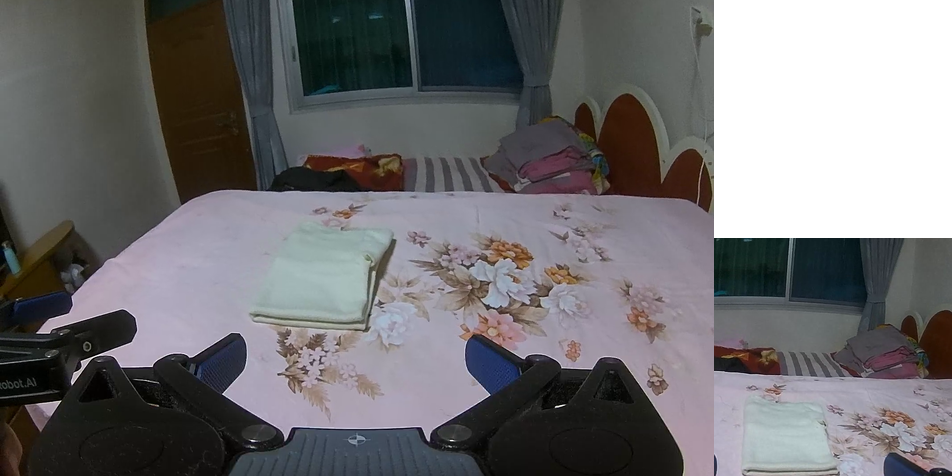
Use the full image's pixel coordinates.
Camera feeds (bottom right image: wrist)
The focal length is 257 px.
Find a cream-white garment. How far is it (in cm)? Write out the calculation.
Location: (787, 437)
Endpoints: (743, 434), (827, 438)
Apparent size = √((827 - 743)² + (438 - 434)²) = 84 px
Real size ≈ 17.6 cm
Depth = focal length × real size / apparent size = 257 × 17.6 / 84 = 53.8 cm
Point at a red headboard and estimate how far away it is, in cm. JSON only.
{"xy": [946, 342], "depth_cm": 170.2}
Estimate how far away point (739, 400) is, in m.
0.719
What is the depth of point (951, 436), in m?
0.636
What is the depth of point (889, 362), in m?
1.796
